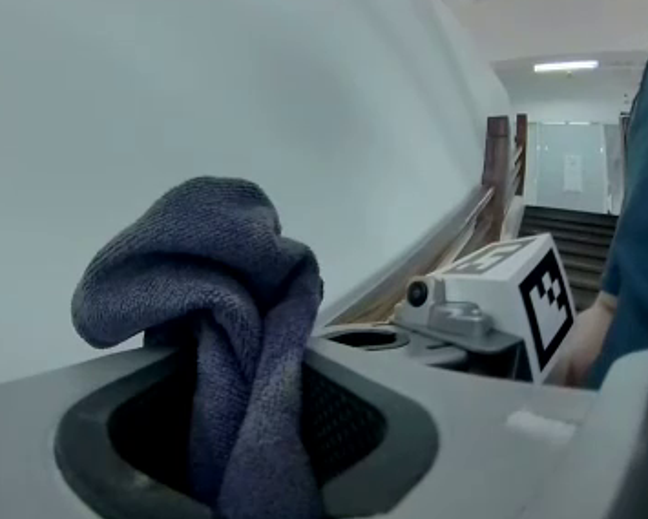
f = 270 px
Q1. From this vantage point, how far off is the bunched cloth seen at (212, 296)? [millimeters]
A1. 84 mm.

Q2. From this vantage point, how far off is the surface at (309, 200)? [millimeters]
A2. 487 mm.

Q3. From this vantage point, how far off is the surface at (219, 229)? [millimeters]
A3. 84 mm.

